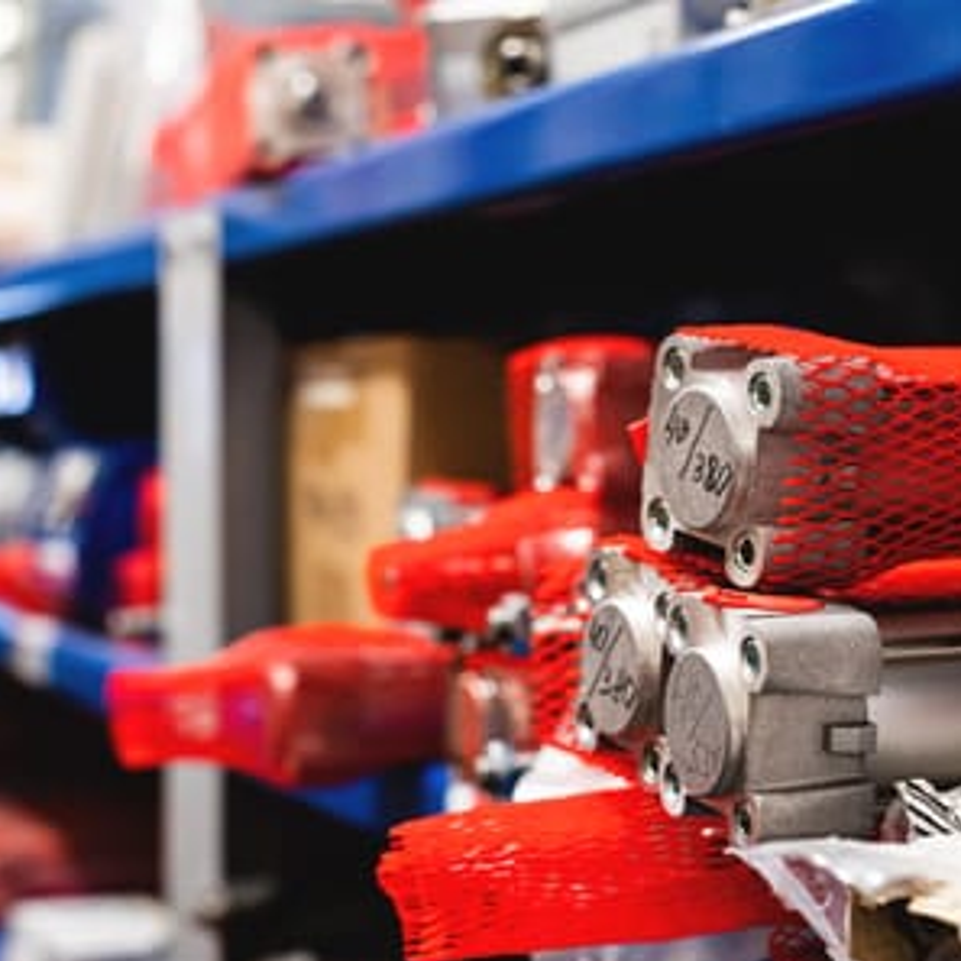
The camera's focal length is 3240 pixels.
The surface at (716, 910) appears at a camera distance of 136 cm.
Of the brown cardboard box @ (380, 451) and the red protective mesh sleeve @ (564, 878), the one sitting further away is the brown cardboard box.
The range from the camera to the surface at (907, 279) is 191 cm.
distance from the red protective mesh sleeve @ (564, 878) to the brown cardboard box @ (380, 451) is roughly 66 cm
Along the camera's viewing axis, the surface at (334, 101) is 196 cm out.
